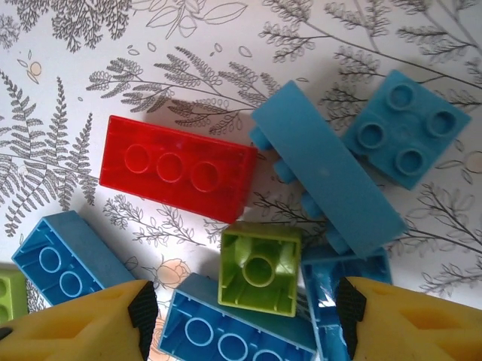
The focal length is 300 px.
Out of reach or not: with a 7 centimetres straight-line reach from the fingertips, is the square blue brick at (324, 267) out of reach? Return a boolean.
false
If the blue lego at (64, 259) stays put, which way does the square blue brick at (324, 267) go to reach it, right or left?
left
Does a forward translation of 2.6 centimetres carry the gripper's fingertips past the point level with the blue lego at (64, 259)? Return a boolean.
false
